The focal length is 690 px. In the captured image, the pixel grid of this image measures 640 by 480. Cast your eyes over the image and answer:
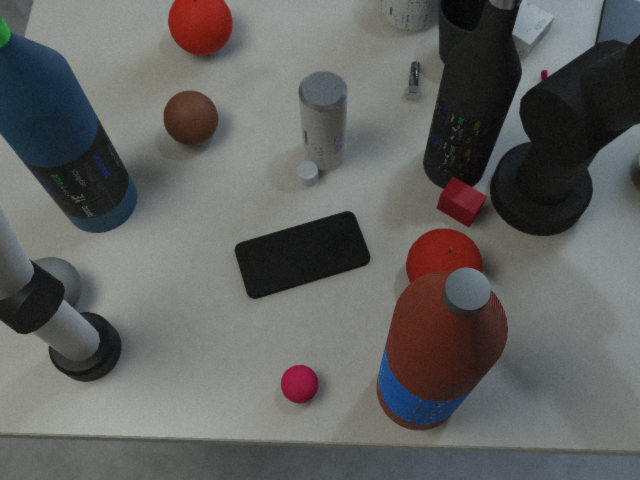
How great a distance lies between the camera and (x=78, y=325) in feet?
2.220

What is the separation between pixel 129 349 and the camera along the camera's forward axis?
769mm

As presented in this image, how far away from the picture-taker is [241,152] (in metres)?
0.870

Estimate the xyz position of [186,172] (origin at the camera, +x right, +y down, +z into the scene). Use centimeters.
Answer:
(-16.6, -8.4, 86.0)

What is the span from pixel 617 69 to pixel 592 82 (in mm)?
33

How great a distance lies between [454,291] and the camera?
46.0 centimetres

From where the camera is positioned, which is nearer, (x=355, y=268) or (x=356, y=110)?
(x=355, y=268)

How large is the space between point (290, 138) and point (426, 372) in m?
0.442

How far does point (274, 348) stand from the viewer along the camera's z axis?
2.513ft

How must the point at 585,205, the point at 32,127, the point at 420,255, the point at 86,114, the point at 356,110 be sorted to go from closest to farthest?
1. the point at 32,127
2. the point at 86,114
3. the point at 420,255
4. the point at 585,205
5. the point at 356,110

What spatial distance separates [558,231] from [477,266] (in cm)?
13.5

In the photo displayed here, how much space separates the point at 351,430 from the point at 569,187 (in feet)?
1.158

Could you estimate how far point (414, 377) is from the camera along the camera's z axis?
54.3 cm

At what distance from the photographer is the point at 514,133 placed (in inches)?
34.39

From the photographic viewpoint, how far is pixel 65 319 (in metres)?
0.646

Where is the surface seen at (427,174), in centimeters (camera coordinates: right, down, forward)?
(13.1, -8.0, 84.8)

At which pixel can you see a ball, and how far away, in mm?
(299, 384), 709 mm

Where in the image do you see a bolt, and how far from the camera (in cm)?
(413,83), 89.0 cm
